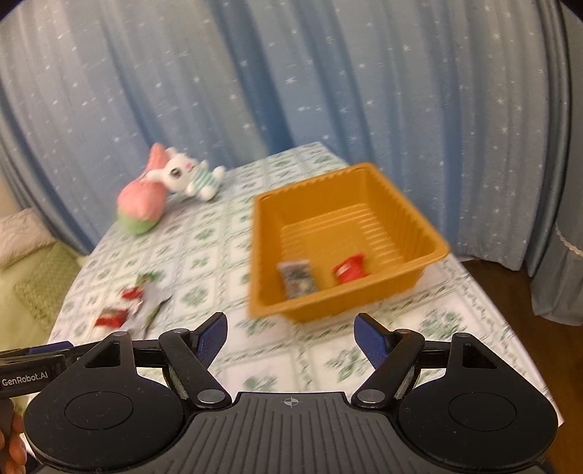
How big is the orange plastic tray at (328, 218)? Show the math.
Physical size ≈ 21.0 cm
Edges: (251, 269), (422, 214)
Size in pixels = √((422 − 251)² + (269 − 214)²) = 180 px
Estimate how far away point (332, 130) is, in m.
0.81
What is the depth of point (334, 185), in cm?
44.8
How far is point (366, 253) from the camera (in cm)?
36.8
